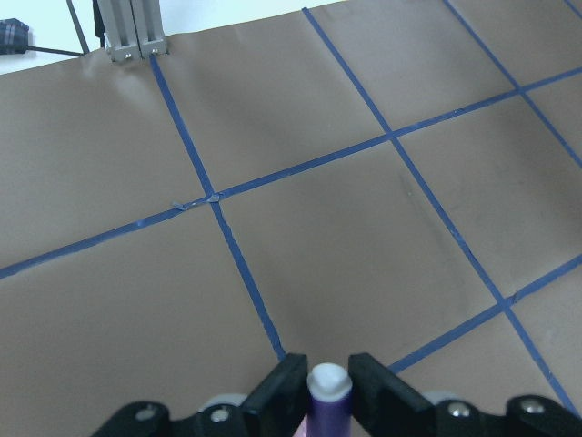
**Determine whether the spot at pixel <38, 258> or the spot at pixel <348, 232> is closer to the camera.**
spot at pixel <38, 258>

**Who's closer to the camera, the spot at pixel <343, 272> or the spot at pixel <117, 383>?**
spot at pixel <117, 383>

**In this image, is the spot at pixel <328, 153> over 80 cm away from the camera?**
no

